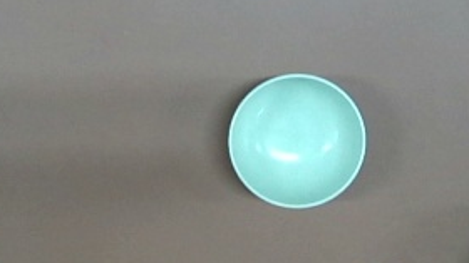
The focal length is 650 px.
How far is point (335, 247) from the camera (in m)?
0.700
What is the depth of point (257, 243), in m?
0.703
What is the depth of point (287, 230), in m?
0.700
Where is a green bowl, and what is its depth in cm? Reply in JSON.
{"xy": [297, 131], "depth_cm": 68.4}
